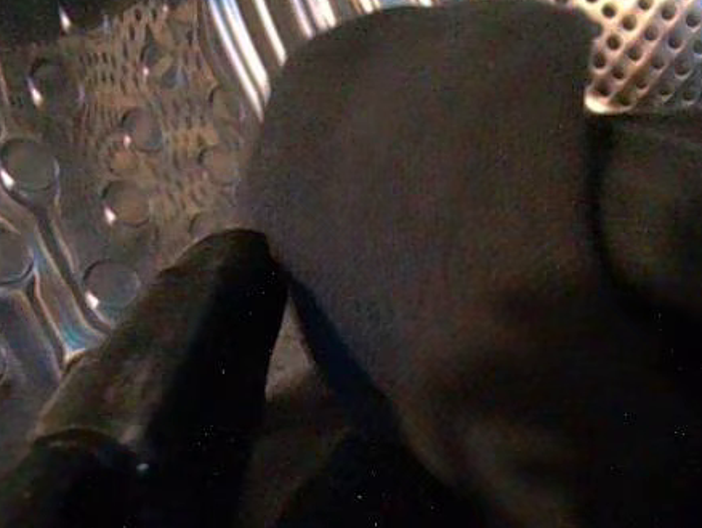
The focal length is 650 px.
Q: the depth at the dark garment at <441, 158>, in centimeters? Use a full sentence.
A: The dark garment at <441, 158> appears at a camera distance of 7.2 cm.
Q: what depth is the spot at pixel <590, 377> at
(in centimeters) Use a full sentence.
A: The spot at pixel <590, 377> sits 6.8 cm from the camera.
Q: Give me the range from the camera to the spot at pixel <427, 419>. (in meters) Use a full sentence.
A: Along the camera's viewing axis, the spot at pixel <427, 419> is 0.079 m out.
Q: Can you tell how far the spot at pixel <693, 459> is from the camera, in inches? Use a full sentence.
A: The spot at pixel <693, 459> is at a depth of 2.8 in.
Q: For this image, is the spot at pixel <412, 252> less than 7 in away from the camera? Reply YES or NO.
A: YES
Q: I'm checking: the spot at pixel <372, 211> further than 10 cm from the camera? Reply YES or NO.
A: NO
